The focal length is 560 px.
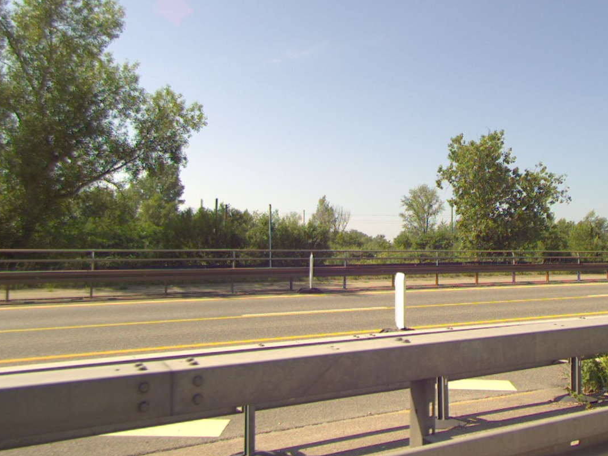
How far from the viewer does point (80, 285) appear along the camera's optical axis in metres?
18.1

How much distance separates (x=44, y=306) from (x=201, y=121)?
43.7 feet

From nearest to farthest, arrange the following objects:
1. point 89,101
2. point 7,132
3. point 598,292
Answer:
point 598,292, point 7,132, point 89,101

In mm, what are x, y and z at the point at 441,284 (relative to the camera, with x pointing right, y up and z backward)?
(5114, -2040, -20222)

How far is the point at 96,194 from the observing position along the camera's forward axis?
24.9 meters

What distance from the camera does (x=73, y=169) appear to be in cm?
2714

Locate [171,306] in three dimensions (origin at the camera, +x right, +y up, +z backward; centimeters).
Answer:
(-319, -185, -1408)

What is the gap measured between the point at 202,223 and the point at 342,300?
946 cm

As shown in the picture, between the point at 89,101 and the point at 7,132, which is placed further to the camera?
the point at 89,101

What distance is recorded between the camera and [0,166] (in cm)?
1965

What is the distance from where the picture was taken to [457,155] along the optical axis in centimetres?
3249

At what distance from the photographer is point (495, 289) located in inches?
743

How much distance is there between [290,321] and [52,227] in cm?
1275

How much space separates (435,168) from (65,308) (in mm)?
23177

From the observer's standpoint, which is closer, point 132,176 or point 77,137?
point 77,137

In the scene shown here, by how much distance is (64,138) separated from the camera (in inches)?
834

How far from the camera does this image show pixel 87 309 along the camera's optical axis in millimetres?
13615

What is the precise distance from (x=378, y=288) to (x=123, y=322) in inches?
361

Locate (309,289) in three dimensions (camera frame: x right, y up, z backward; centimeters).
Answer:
(22, -191, -1803)

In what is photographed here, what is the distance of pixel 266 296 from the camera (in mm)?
15992

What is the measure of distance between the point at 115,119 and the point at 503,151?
19879 millimetres

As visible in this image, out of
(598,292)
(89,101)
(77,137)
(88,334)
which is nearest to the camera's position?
(88,334)

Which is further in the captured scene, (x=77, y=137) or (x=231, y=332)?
(x=77, y=137)
